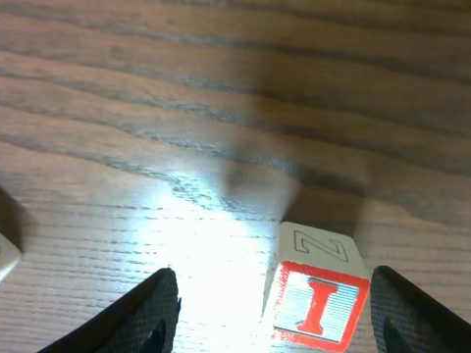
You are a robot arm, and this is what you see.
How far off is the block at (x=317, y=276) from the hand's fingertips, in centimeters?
Roughly 1.5 centimeters.

